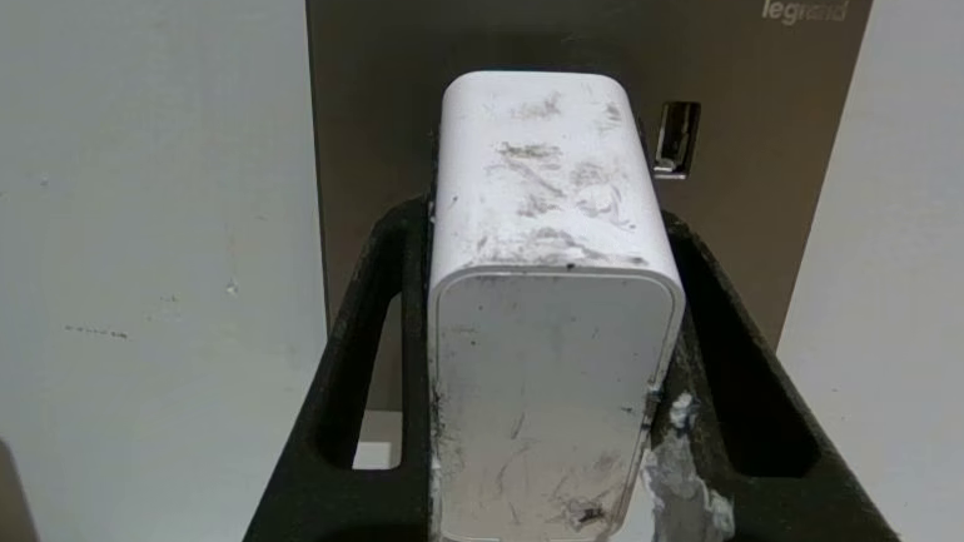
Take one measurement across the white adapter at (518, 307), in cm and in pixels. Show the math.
True span ≈ 2.9 cm
Opposite edges: (428, 307), (682, 307)
Span in the image = 682 − 428 = 254 px
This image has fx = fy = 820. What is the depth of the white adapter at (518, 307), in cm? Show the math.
Depth = focal length × true span ÷ span in the image = 820 × 2.9 ÷ 254 = 9.4 cm
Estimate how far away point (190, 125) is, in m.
0.15
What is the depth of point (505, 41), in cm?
13.3
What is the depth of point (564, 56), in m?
0.13
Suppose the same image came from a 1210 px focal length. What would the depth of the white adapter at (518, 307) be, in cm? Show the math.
Depth = focal length × true span ÷ span in the image = 1210 × 2.9 ÷ 254 = 13.8 cm
